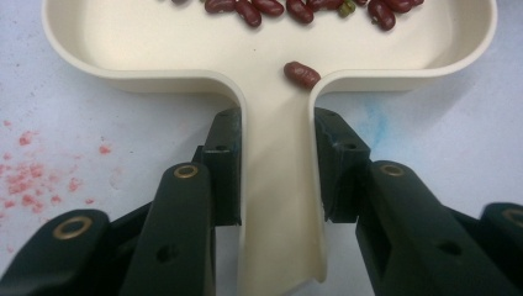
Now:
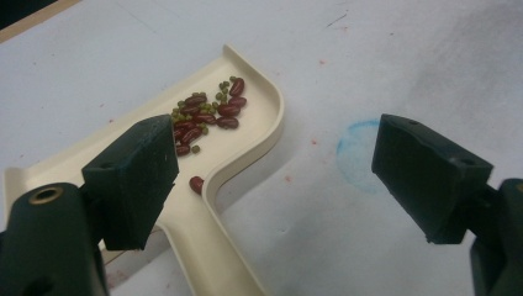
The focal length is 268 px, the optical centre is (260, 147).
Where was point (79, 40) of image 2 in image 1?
out of view
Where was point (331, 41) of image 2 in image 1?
out of view
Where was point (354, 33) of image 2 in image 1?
out of view
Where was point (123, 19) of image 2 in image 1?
out of view
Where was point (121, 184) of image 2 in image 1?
on the gripper
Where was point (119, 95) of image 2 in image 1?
out of view
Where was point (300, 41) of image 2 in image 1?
out of view
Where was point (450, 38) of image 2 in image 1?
out of view
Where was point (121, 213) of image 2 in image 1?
on the gripper
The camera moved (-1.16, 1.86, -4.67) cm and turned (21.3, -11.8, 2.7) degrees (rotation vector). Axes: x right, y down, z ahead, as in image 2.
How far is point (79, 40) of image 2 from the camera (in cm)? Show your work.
Match in image 1: out of view, so can't triangulate
Depth: about 28.2 cm
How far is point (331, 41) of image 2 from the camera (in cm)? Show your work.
Match in image 1: out of view, so can't triangulate
Depth: about 21.2 cm
